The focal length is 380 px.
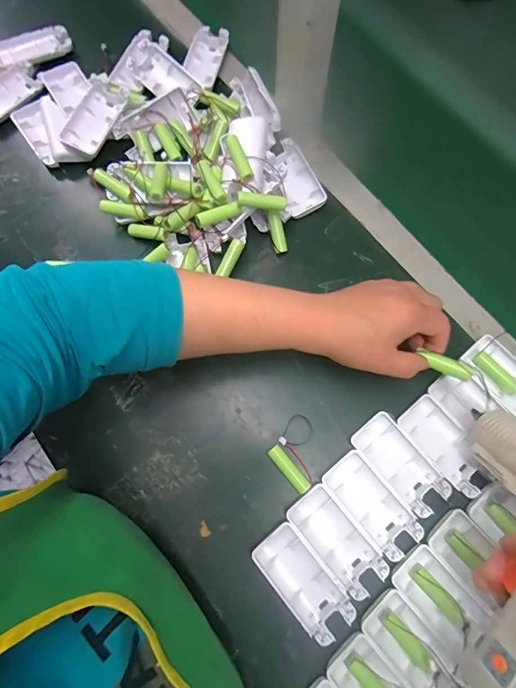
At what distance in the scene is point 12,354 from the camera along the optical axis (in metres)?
0.238

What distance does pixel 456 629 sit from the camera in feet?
1.051

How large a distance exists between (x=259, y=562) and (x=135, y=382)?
0.680 ft

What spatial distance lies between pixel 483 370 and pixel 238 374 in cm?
24.7

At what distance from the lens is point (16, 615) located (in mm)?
185

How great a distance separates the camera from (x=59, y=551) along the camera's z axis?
22.3 cm

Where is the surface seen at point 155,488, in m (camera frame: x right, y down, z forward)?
(-0.098, 0.138, 0.367)

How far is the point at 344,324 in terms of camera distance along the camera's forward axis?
0.301 meters

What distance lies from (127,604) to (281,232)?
1.139ft

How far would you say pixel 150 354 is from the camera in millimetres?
291

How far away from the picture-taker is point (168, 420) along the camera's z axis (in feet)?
1.267

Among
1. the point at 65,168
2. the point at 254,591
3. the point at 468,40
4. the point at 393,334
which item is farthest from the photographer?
the point at 468,40

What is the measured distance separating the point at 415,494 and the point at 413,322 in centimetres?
16.8

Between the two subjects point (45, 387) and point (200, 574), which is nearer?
point (45, 387)

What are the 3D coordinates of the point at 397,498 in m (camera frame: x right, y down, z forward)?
(0.130, 0.143, 0.356)

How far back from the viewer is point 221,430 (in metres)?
0.382

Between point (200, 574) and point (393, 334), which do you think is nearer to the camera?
point (393, 334)

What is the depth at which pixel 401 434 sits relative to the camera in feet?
1.220

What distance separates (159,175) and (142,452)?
0.955 feet

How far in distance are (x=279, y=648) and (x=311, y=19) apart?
1.736ft

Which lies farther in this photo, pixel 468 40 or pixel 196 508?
pixel 468 40

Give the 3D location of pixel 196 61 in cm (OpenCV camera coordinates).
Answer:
(-7.8, -35.6, 48.4)

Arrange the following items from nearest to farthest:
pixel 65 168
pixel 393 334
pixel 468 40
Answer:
1. pixel 393 334
2. pixel 65 168
3. pixel 468 40
